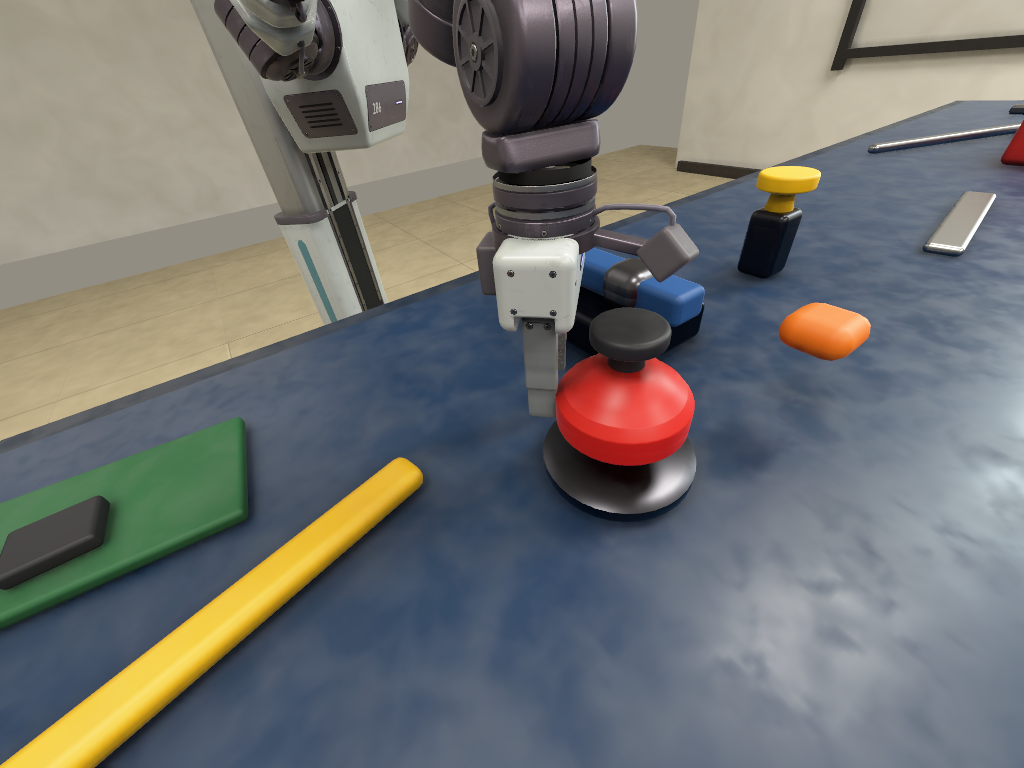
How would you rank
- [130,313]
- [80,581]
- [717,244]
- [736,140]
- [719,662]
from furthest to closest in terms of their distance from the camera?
[736,140] → [130,313] → [717,244] → [80,581] → [719,662]

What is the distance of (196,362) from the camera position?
7.304ft

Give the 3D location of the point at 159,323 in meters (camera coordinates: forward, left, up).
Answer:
(2.668, 2.359, 0.405)

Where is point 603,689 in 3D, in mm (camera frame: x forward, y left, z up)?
(222, -51, -170)

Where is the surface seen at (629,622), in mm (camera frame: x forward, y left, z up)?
(246, -73, -147)

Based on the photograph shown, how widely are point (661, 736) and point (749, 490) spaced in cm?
18.0

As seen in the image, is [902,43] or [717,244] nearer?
[717,244]

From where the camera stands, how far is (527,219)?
0.756ft

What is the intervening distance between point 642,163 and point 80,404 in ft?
18.544

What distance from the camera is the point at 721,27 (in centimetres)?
372.1

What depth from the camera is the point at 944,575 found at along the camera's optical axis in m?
0.250

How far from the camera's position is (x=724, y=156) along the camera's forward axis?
4.168 metres

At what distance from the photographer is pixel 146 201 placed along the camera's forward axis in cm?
451.8

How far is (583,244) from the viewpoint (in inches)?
9.48

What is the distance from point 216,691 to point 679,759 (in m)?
0.263

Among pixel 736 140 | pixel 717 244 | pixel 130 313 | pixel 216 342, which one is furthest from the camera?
pixel 736 140

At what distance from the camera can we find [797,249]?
64.0 centimetres

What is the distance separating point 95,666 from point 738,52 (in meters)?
5.291

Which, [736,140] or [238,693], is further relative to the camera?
[736,140]

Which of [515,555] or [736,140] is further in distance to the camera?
[736,140]

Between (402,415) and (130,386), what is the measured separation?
8.304 ft

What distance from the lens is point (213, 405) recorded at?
0.460 m

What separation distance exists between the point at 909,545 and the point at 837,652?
0.334 feet
